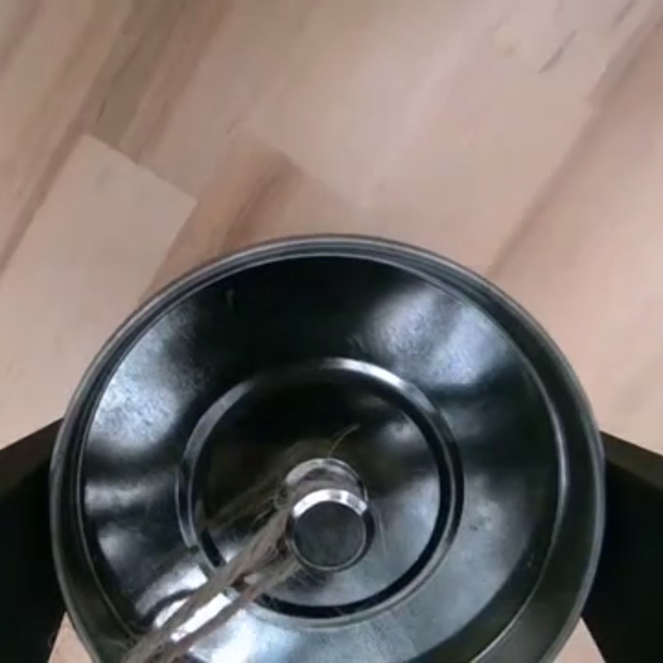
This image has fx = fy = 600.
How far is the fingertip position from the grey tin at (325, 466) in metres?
about 0.026 m
